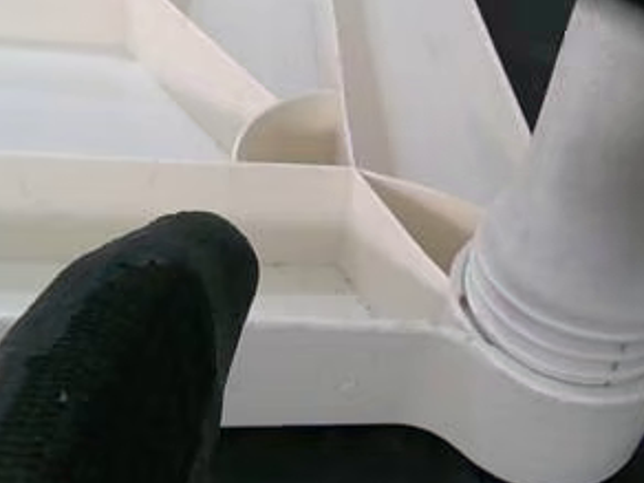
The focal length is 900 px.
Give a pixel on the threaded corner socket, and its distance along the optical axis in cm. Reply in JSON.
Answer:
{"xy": [576, 336], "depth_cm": 19.0}

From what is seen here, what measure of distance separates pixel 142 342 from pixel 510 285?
0.422 feet

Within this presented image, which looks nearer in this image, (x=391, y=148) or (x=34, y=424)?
(x=34, y=424)

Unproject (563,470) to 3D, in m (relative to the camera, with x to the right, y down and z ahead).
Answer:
(0.057, 0.053, 0.214)

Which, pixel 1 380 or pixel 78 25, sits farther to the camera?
pixel 78 25

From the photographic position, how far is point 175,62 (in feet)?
0.960

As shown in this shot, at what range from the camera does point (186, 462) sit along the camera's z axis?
3.27 inches

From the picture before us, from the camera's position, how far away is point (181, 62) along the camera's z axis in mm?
289

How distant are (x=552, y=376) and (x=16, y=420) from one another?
148mm

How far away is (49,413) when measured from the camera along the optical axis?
2.74 inches

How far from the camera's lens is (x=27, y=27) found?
0.313 m

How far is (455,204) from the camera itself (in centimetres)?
23.1

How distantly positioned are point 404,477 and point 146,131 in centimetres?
12.9

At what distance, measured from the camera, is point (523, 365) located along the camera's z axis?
199 millimetres

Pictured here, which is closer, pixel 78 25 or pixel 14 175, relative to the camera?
pixel 14 175

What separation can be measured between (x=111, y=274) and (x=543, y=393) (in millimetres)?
134

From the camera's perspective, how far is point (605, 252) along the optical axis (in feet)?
0.588

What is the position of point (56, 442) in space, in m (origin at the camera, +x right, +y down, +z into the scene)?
(-0.018, 0.014, 0.069)
